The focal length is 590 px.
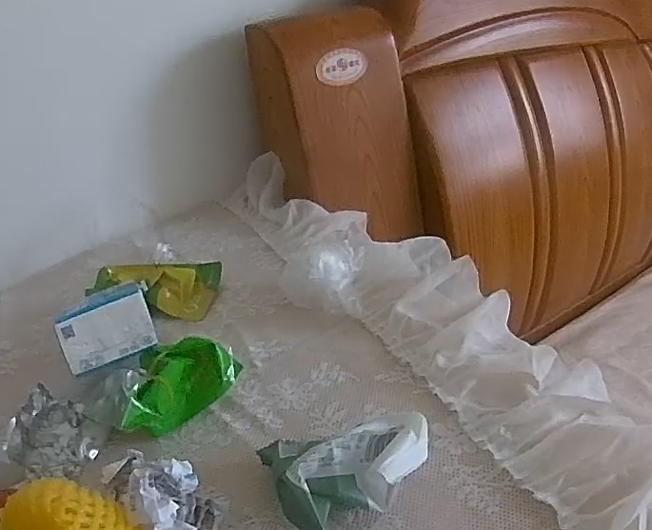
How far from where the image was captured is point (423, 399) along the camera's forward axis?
0.373 metres

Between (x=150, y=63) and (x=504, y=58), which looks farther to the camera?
(x=504, y=58)

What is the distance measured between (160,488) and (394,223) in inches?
17.49

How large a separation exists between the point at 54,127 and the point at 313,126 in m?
0.259

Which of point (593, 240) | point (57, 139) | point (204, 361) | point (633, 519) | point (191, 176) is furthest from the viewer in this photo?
point (593, 240)

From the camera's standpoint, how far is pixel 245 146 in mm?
657

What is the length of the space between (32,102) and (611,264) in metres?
0.861

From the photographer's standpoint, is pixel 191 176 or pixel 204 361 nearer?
pixel 204 361

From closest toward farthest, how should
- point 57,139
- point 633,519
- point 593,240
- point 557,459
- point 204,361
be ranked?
point 633,519, point 557,459, point 204,361, point 57,139, point 593,240

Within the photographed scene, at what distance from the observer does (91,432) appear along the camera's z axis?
36.9 centimetres

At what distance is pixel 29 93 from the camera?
51.1cm

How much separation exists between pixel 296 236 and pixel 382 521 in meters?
0.313

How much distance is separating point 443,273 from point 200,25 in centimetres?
36.4

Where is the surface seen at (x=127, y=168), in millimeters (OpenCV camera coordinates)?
(-208, -108, 597)

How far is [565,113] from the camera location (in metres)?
0.732

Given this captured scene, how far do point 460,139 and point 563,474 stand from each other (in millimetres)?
432

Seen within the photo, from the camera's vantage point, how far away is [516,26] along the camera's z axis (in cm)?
67.9

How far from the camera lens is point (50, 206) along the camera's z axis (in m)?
0.565

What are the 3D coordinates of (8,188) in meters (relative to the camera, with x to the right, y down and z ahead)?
(-0.317, -0.089, 0.533)

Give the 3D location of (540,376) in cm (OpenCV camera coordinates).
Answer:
(14.2, 6.9, 36.5)

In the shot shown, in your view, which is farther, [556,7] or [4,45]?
[556,7]

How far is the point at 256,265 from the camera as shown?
53.2cm

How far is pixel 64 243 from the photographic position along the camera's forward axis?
0.588 meters
